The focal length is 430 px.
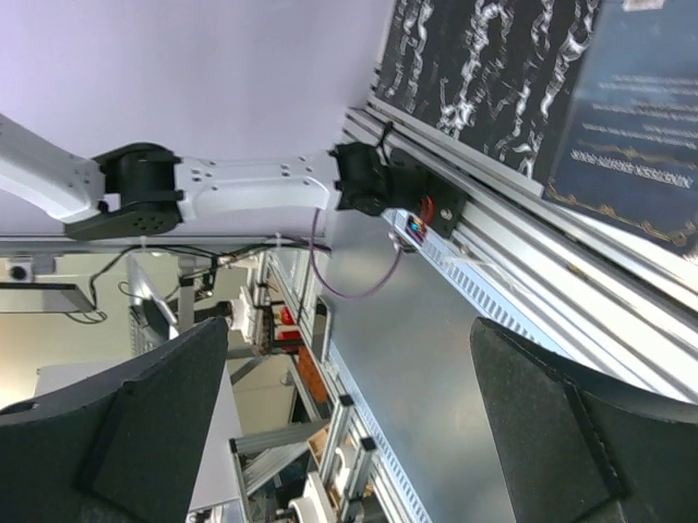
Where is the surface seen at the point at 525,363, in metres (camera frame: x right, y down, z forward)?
(0.041, 0.023, 0.101)

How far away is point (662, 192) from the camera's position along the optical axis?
0.310 metres

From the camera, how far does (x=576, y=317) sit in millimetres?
414

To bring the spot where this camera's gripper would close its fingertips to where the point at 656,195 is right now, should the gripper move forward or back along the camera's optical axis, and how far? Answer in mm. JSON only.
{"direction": "forward", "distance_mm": 165}

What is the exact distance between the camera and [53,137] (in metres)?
0.678

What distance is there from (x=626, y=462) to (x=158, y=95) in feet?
2.628

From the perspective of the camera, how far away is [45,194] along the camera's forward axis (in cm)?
42.5

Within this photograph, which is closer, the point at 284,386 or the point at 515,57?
the point at 515,57

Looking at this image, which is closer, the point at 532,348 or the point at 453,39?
the point at 532,348

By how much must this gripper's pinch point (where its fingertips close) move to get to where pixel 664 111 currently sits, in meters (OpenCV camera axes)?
(0.230, -0.133, 0.160)

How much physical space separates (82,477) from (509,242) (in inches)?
18.89

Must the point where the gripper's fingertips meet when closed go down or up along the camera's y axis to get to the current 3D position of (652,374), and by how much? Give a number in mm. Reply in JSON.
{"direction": "down", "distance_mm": 71}

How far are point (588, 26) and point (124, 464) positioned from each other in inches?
19.21

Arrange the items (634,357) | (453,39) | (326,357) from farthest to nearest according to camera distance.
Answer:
(326,357), (453,39), (634,357)

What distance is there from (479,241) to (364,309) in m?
0.329

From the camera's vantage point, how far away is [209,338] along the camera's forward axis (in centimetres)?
12.9

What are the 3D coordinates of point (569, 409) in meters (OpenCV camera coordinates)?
(0.041, 0.027, 0.080)

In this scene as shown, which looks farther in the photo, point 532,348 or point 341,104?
point 341,104

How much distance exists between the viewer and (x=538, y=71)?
44.7cm

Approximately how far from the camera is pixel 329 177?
537 mm

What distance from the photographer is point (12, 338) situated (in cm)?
228.0

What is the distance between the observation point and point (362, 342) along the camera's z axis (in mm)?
819

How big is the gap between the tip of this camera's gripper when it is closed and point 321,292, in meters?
0.857

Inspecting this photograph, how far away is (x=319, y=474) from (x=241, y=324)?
0.697 metres

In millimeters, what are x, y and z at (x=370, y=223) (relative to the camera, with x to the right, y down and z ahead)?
(31, -77, 779)

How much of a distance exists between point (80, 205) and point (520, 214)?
0.479 m

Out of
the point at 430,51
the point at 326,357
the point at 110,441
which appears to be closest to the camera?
the point at 110,441
